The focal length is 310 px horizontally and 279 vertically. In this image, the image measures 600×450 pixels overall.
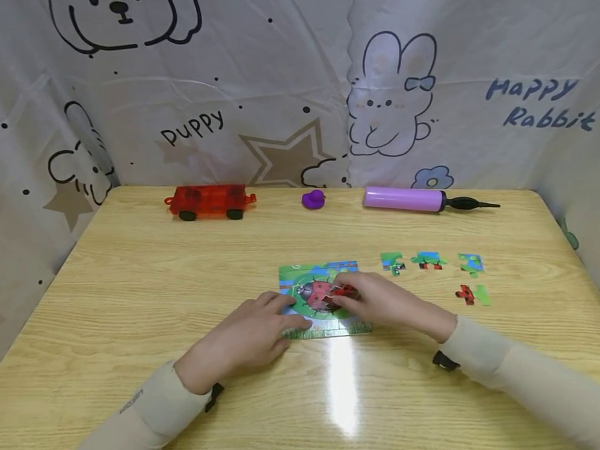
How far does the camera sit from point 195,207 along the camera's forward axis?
670 millimetres

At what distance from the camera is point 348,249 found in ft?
2.00

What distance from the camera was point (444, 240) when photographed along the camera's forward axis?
61.3 centimetres

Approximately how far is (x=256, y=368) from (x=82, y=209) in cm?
51.4

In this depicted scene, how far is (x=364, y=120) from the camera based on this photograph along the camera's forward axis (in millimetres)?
578

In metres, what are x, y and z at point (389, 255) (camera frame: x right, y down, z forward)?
(0.174, 0.066, 0.593)

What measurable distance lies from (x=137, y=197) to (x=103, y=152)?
132 mm

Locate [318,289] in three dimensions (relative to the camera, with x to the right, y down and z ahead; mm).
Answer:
(34, 129, 550)

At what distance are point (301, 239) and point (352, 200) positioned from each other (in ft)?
0.53

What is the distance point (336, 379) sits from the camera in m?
0.46

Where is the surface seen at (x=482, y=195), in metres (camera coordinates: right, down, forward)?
(0.403, -0.072, 0.670)

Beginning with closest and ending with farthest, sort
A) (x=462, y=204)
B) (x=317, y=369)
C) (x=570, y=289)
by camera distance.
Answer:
(x=317, y=369) < (x=570, y=289) < (x=462, y=204)

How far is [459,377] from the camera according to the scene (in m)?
0.45

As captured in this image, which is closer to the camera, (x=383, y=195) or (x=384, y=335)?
(x=384, y=335)

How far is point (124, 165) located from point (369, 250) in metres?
0.58

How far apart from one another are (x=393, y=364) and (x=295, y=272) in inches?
9.19

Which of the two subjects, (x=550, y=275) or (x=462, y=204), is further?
(x=462, y=204)

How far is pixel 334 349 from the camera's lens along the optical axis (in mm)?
487

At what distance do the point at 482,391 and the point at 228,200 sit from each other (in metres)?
0.58

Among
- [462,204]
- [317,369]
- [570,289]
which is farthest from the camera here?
[462,204]

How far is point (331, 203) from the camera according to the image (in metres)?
0.69

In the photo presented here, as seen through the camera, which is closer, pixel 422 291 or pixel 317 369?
pixel 317 369

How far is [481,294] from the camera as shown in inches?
21.06
